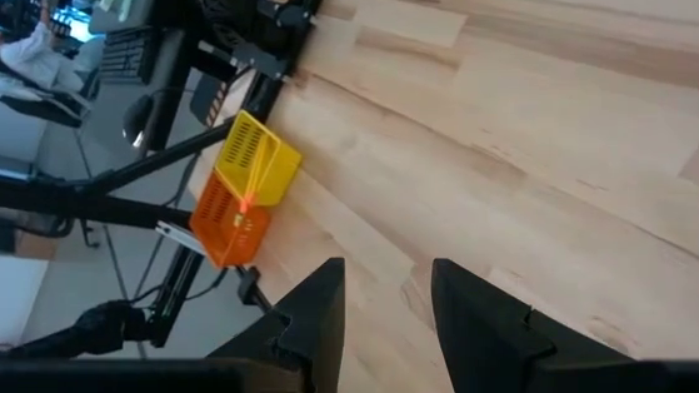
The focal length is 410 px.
- Which of the spot at [185, 326] and the spot at [595, 71] is at the greater distance from the camera? Reply in plain English.
- It's the spot at [185, 326].
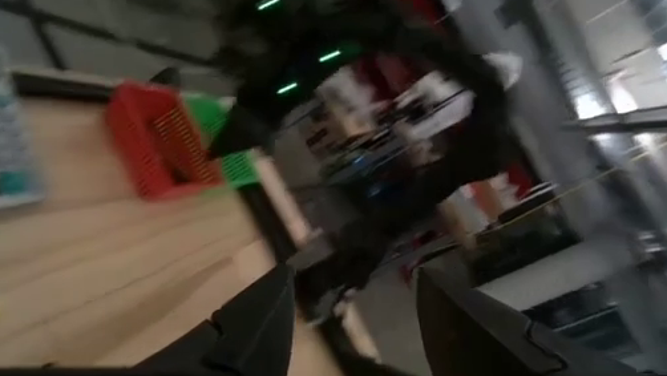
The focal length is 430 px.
- Which of the spot at [303, 190] and the spot at [629, 239] is at the greater distance from the camera? Reply in plain English.
- It's the spot at [629, 239].
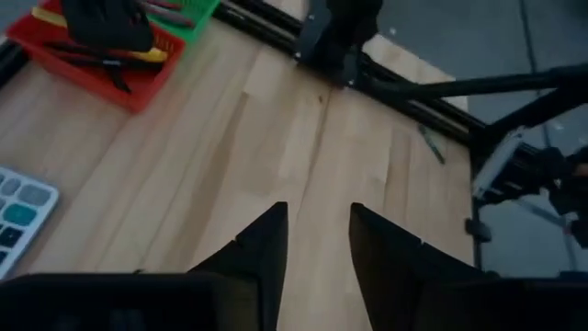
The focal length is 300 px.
- Which of the spot at [561, 264] and the spot at [185, 250] is at the greater distance from the camera? Reply in plain English.
- It's the spot at [561, 264].
